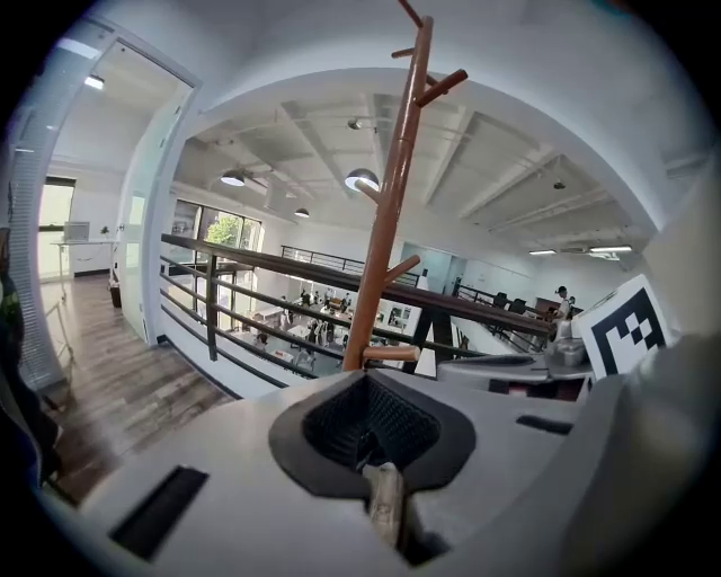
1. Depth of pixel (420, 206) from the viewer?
20.5 feet
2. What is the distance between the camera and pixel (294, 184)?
17.3 feet
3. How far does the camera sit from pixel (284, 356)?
13.8 feet
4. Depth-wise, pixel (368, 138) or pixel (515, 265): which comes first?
pixel (368, 138)
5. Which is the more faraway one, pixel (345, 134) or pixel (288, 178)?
pixel (288, 178)
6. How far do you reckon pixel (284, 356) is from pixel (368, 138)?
19.0 feet
